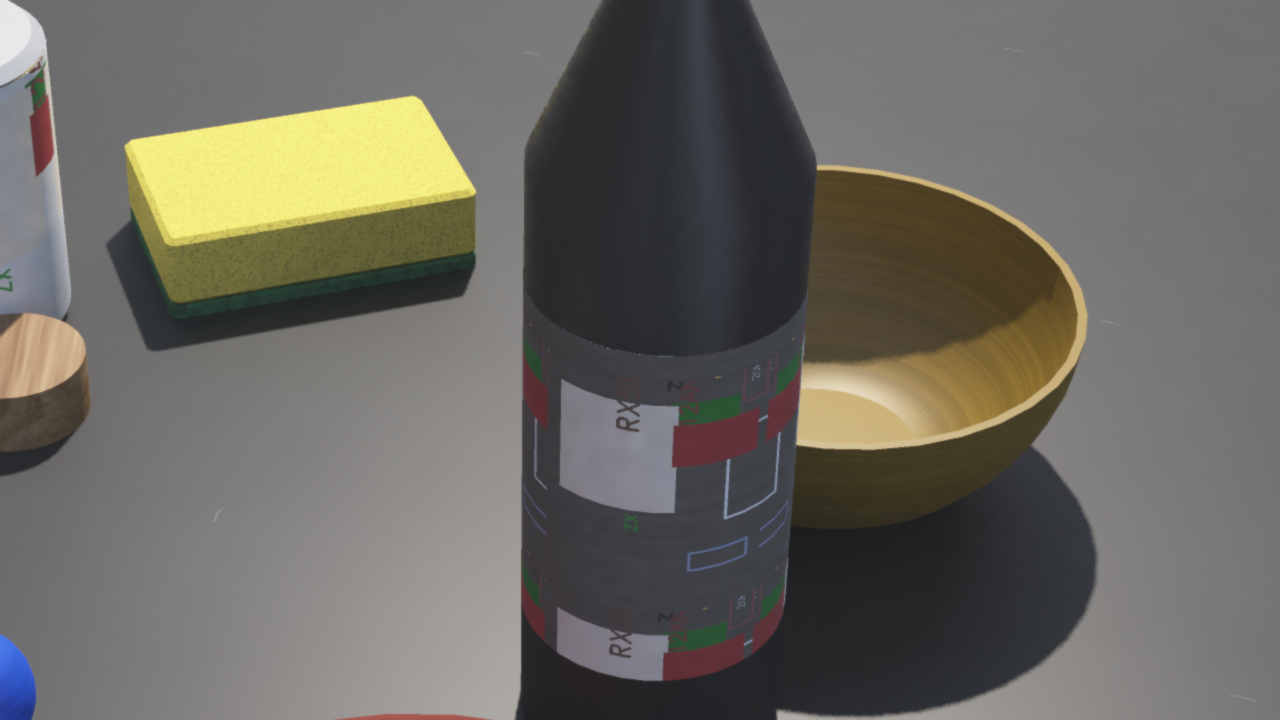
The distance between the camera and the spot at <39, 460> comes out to 94 cm.
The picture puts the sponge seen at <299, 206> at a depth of 101 cm.
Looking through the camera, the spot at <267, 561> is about 90 cm away.
